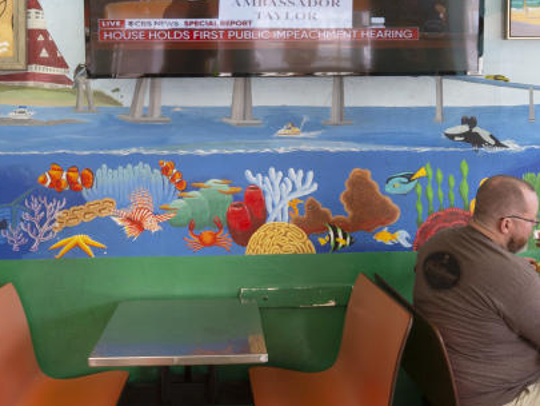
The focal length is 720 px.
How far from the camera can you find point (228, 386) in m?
3.42

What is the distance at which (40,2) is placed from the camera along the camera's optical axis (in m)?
3.43

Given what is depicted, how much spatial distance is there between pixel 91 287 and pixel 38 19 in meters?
1.32

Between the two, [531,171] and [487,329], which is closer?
[487,329]

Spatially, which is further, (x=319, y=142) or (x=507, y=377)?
(x=319, y=142)

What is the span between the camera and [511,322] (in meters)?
2.73

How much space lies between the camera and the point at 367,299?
10.3ft

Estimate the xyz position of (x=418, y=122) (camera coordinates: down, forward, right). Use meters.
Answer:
(-0.40, 3.62, 0.74)

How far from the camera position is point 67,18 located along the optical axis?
11.3 ft

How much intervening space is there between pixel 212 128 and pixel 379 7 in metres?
0.98

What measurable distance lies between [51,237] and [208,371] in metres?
1.02

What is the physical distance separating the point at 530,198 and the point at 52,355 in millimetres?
2342

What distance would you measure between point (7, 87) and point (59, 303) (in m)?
1.08

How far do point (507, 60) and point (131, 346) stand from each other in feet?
7.57

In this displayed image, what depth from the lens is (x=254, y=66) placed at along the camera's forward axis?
3411 millimetres

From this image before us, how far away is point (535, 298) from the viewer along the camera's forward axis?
269 centimetres

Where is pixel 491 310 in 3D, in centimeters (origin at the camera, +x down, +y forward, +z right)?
(40, 273, 83)

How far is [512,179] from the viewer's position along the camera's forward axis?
286 centimetres

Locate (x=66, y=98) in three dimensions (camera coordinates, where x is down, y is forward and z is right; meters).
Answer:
(-0.51, 3.47, -0.99)

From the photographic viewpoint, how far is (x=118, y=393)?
3181 mm
